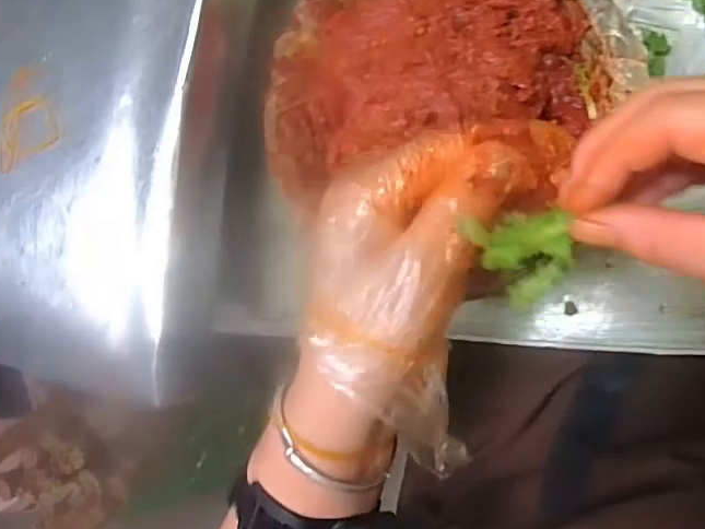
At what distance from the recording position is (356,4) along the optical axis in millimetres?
376

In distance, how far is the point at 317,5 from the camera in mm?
380

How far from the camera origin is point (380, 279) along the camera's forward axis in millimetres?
239

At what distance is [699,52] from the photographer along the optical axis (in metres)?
0.345

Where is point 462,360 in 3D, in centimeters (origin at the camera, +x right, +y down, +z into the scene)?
(8.8, 7.8, 54.0)

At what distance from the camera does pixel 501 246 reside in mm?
234

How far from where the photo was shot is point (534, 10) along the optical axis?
34.5 centimetres

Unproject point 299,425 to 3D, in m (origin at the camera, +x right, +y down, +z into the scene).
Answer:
(-0.023, 0.063, 0.264)

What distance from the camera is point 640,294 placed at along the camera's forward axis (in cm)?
35.9

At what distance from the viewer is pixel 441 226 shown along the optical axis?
0.238 metres

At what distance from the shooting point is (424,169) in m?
0.248

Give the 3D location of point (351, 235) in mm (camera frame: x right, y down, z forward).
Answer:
(0, -11, 247)
